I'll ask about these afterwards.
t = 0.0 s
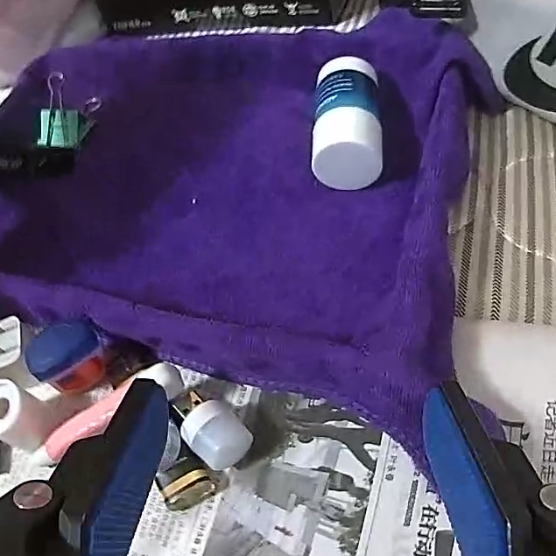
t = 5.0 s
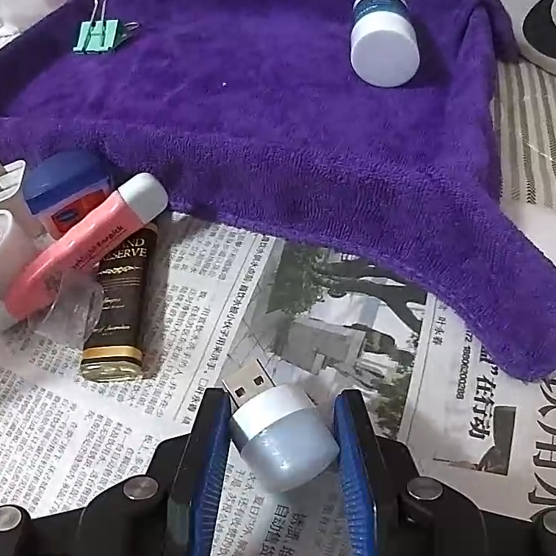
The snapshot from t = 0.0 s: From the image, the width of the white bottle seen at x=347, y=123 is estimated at 3 cm.
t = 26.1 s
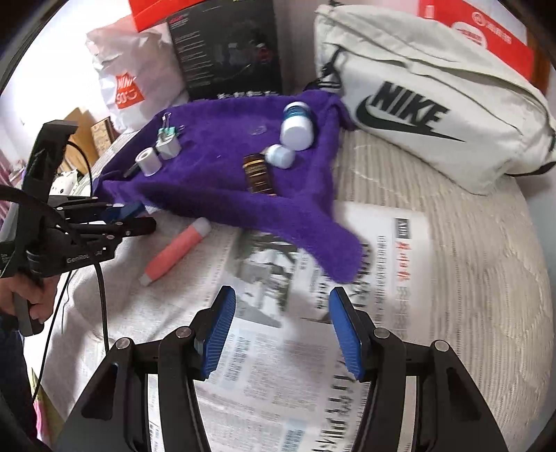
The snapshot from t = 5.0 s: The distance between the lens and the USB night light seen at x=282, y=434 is 10 cm.
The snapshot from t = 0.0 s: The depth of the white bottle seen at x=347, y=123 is 26 cm.
